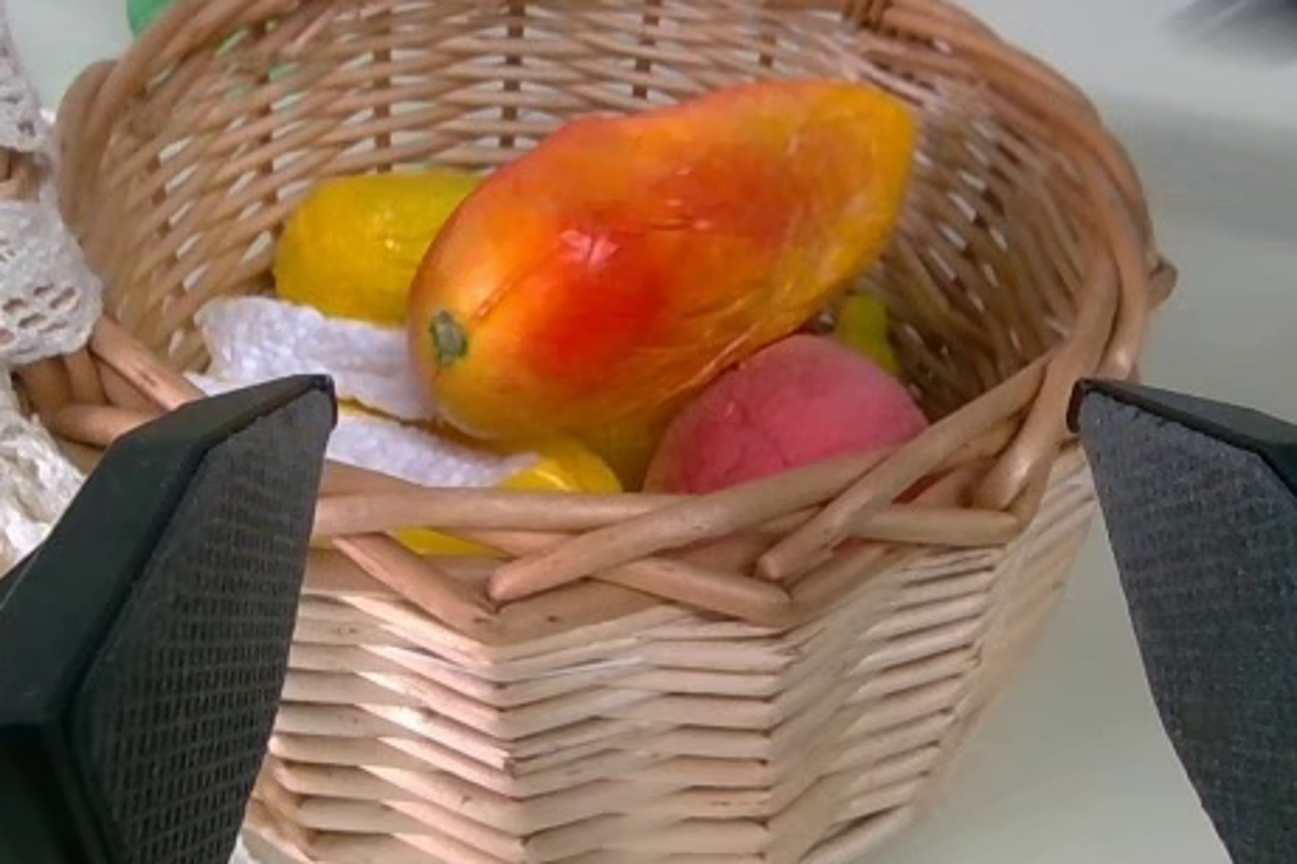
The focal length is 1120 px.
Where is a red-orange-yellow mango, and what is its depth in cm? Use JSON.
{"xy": [659, 249], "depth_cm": 19.3}
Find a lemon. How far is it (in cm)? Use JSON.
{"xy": [364, 234], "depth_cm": 26.5}
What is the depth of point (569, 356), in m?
0.197
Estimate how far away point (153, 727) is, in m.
0.067
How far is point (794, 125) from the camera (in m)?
0.213
